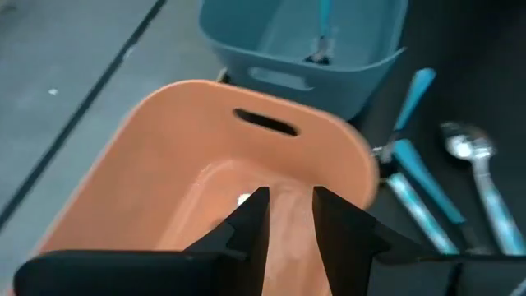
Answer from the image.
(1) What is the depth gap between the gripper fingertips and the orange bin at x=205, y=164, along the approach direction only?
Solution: About 179 mm.
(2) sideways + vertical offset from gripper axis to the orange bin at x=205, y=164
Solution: 77 mm left, 61 mm down.
